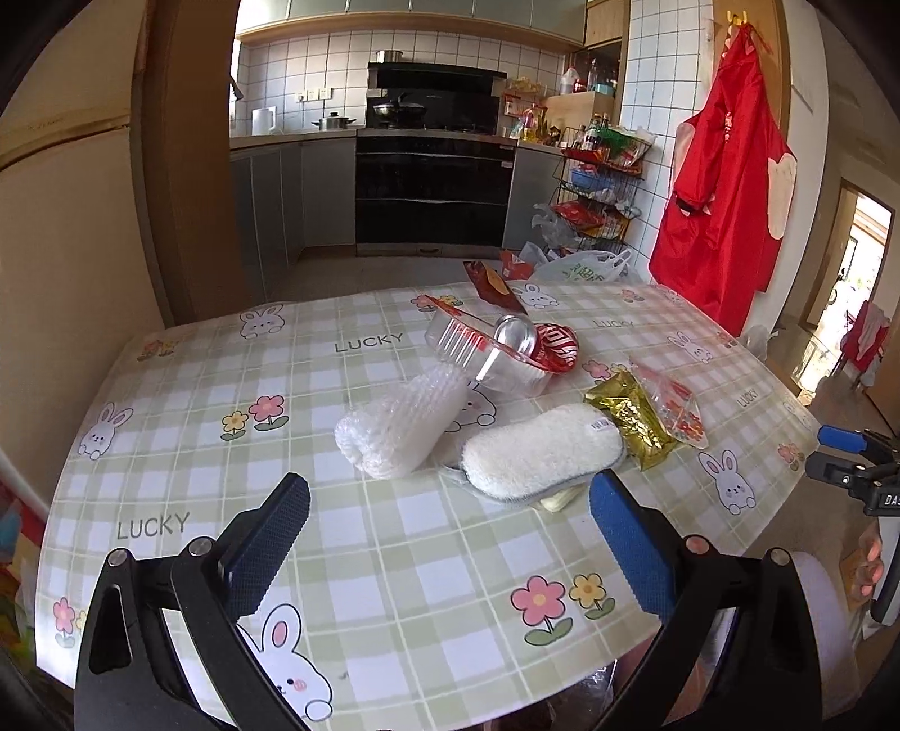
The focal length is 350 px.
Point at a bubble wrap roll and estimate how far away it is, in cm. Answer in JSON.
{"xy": [386, 437], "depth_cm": 24.3}
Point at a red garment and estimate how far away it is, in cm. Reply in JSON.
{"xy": [707, 239], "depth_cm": 70.7}
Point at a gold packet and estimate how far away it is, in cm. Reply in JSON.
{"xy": [620, 394], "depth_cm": 36.2}
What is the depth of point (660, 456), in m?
0.314
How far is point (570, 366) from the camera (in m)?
0.379
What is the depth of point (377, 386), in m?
0.381
